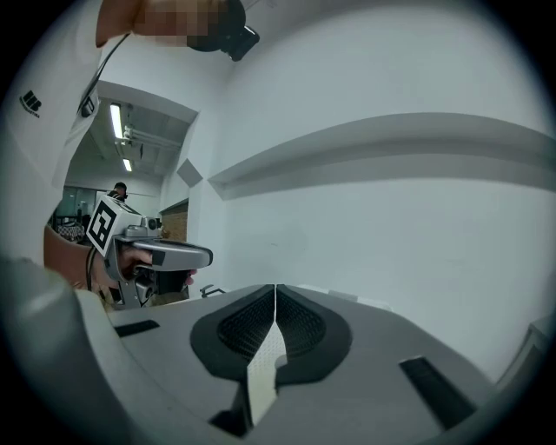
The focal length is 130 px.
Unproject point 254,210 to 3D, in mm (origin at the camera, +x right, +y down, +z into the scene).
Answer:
(-134, -58, 800)

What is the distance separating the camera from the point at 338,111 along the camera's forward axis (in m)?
0.338

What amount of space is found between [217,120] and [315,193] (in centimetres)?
113.5

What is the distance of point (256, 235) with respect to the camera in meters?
0.783

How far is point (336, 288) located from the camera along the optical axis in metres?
0.480

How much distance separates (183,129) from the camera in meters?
2.146

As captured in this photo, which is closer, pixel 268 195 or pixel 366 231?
pixel 366 231

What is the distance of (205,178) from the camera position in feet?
3.107

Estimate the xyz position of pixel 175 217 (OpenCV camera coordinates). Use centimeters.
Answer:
(-225.3, -5.6, 252.0)

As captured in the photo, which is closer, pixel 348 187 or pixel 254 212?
pixel 348 187

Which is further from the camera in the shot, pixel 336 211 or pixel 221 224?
pixel 221 224

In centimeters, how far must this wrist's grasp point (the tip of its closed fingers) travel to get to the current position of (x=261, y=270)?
69.2

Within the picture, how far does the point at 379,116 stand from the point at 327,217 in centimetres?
39.6

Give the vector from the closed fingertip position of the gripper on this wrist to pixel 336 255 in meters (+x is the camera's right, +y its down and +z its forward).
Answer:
(0.246, 0.086, 0.383)

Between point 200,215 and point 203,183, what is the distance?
255 millimetres

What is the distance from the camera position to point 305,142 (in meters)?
0.468

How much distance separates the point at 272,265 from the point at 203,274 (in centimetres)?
62.5

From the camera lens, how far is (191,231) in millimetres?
1040

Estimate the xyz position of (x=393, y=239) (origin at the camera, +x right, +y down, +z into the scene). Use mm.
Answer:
(397, 66, 360)

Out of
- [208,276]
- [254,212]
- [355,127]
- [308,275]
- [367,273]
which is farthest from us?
[208,276]

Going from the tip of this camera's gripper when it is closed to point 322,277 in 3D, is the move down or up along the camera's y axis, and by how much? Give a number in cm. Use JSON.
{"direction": "down", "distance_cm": 19.4}

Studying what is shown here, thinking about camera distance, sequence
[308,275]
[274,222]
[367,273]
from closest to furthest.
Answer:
[367,273] → [308,275] → [274,222]

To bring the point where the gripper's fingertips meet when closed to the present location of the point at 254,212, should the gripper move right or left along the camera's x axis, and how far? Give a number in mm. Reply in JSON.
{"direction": "left", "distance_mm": 133}

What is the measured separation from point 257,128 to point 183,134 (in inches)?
118.20

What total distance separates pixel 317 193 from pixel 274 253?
1.245ft

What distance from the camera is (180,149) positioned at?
244.8cm

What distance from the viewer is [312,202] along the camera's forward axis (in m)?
0.562
